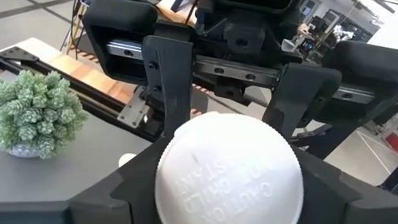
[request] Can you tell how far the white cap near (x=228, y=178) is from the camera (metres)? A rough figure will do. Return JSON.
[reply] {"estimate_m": 0.07}
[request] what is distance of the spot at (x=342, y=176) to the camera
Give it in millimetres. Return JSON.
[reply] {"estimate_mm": 72}
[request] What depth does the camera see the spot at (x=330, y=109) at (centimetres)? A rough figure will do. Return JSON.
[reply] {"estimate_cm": 17}
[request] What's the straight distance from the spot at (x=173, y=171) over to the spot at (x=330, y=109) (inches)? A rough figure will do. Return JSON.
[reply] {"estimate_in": 5}
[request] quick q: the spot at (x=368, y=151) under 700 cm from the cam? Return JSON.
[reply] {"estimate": true}
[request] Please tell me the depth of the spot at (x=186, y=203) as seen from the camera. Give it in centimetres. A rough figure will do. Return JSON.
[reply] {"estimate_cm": 7}
